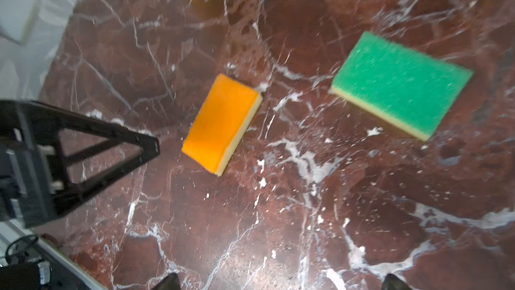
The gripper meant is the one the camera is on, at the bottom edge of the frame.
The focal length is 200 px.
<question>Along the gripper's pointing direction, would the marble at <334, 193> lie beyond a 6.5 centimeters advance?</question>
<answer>Yes.</answer>
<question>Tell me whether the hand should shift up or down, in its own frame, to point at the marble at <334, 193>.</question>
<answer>Down.</answer>
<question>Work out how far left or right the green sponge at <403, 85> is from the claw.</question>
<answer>12.7 centimeters right.</answer>
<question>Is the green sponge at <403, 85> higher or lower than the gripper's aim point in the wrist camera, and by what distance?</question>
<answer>6.5 centimeters up.</answer>
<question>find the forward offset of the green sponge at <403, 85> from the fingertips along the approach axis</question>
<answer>15.9 centimeters.</answer>
